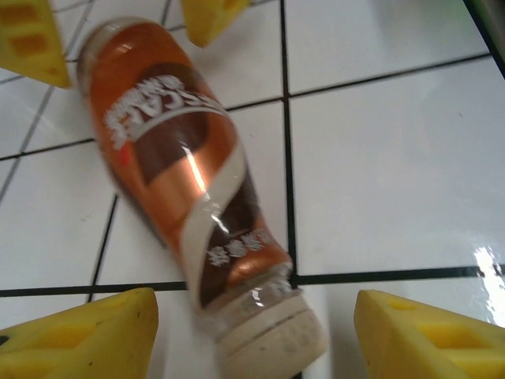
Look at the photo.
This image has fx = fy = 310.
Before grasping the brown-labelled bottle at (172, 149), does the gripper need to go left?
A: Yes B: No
A
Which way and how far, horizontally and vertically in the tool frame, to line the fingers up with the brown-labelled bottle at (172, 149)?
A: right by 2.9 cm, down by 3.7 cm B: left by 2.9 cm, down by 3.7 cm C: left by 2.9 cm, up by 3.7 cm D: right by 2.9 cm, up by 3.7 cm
C
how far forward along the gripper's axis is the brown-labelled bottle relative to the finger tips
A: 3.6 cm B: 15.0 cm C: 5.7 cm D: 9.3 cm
A
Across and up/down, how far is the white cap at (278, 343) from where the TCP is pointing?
right by 0.7 cm, down by 0.8 cm
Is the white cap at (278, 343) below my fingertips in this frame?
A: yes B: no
A
